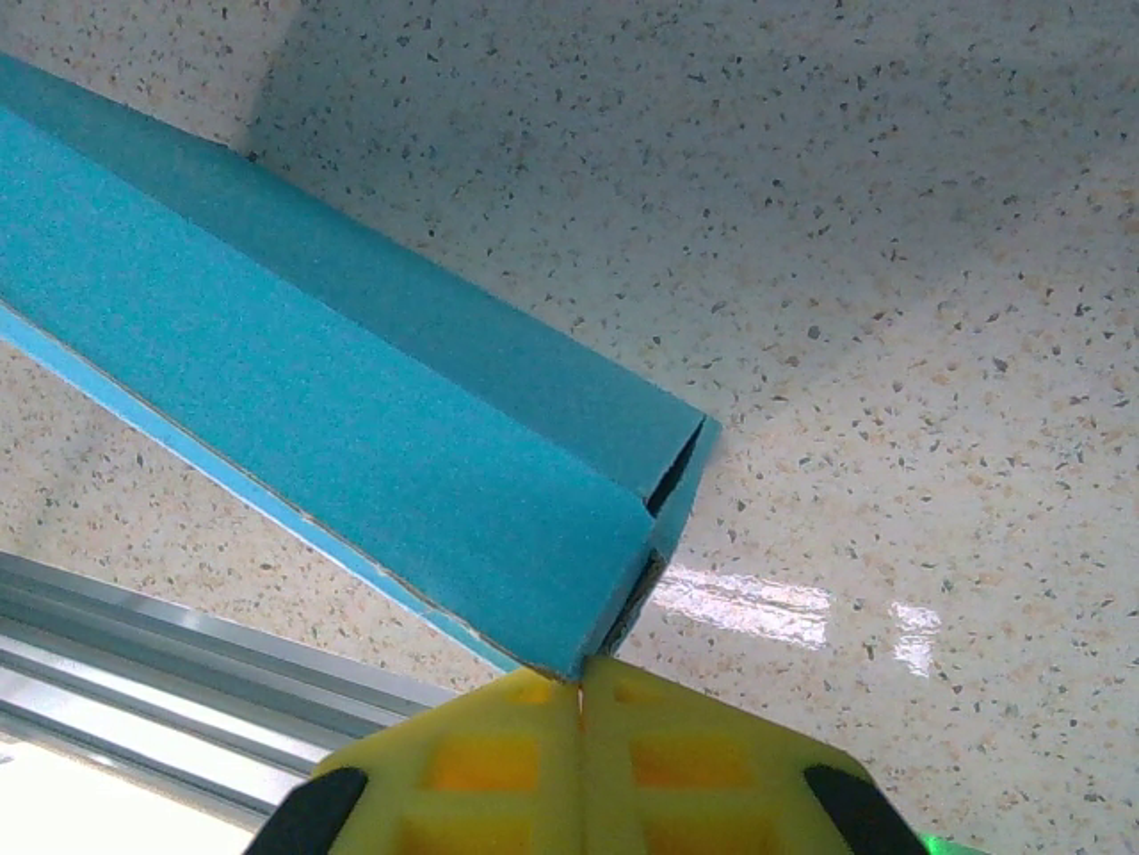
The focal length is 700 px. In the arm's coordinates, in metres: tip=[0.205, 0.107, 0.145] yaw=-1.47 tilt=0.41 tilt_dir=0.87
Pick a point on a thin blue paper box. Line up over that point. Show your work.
Thin blue paper box: pixel (404, 419)
Going straight down, the gripper lands at: (705, 473)
Error right in the picture ≈ -0.023 m
Error up in the picture ≈ 0.037 m
Picture right, in the arm's axes = (cos(yaw), sin(yaw)) = (cos(-1.47), sin(-1.47)) = (0.101, -0.995)
Picture up, in the arm's axes = (-sin(yaw), cos(yaw)) = (0.995, 0.101)
Move = error right * picture right + error up * picture up = -0.023 * (0.101, -0.995) + 0.037 * (0.995, 0.101) = (0.034, 0.027) m
New position = tip + move = (0.205, 0.107) + (0.034, 0.027) = (0.239, 0.134) m
Length of the move = sqrt(0.034^2 + 0.027^2) = 0.043 m
Already lined up (within 0.02 m)? 0.043 >= 0.02, so no
